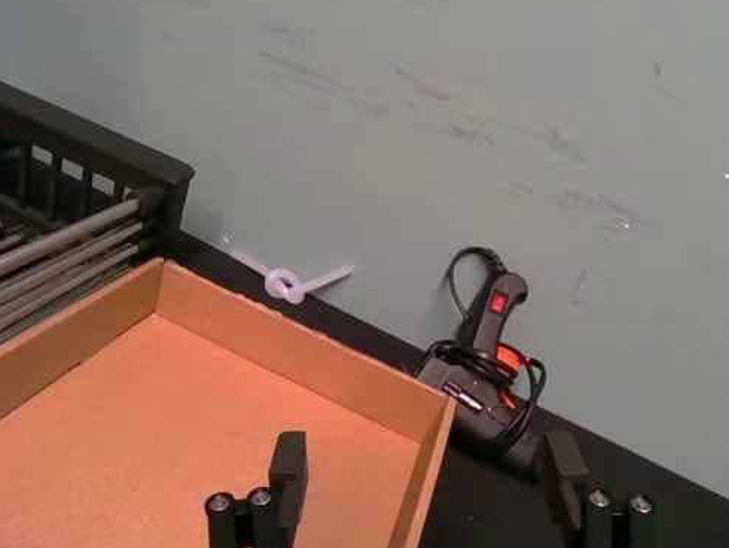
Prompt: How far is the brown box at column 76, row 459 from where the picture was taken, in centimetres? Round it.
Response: ~28 centimetres

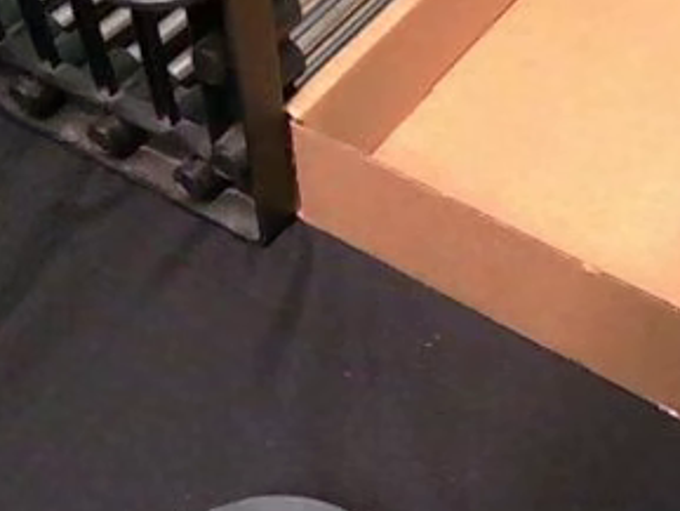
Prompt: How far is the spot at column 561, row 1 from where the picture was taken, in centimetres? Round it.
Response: ~33 centimetres

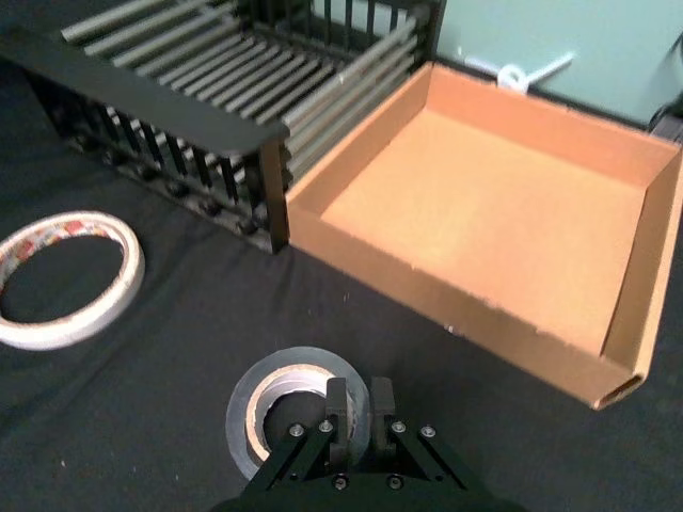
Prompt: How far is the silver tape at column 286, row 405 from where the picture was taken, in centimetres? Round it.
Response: ~21 centimetres

